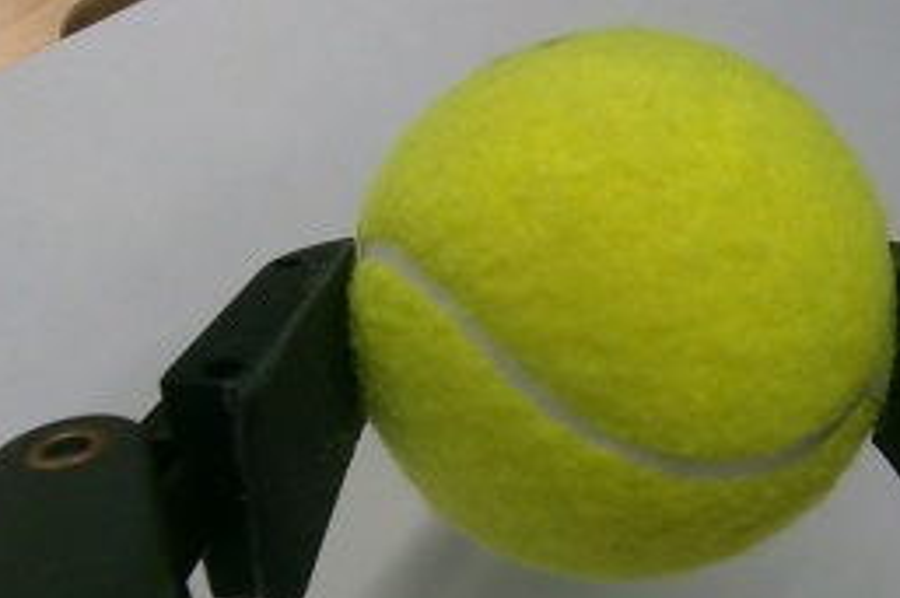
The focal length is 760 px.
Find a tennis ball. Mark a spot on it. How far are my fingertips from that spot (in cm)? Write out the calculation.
Where the fingertips would meet: pixel (596, 327), depth ≈ 10.8 cm
Tennis ball: pixel (621, 274), depth ≈ 7.8 cm
Forward = object depth - fingertip depth = 7.8 - 10.8 = -3.0 cm
Right of the fingertips ≈ 0.1 cm
Down from the fingertips ≈ -0.4 cm
Total distance = √(forward² + right² + down²) = √((-3.0)² + 0.1² + (-0.4)²) = 3.0 cm
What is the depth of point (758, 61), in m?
0.246
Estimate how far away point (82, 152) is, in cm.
19.4
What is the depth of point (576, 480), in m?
0.085
